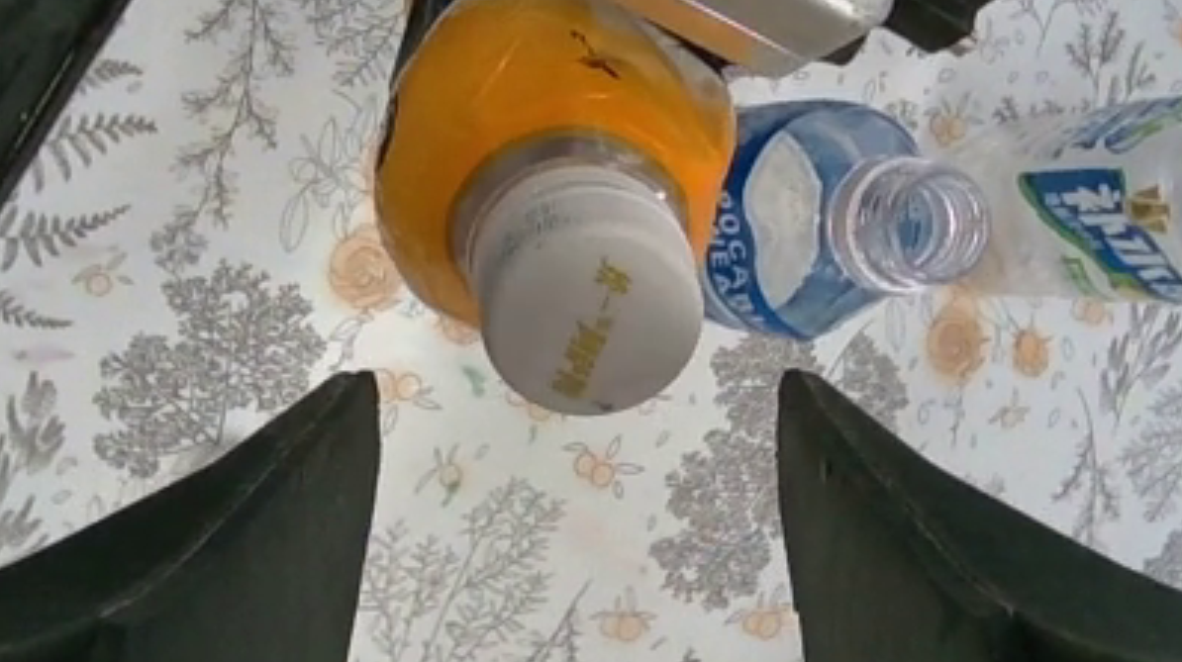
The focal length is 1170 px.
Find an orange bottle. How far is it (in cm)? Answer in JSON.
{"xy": [556, 149], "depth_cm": 16.6}
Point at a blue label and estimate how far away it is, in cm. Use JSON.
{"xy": [1091, 206], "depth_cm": 39.2}
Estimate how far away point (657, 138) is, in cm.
17.8
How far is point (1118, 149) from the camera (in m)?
0.384
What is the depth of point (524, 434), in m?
0.437
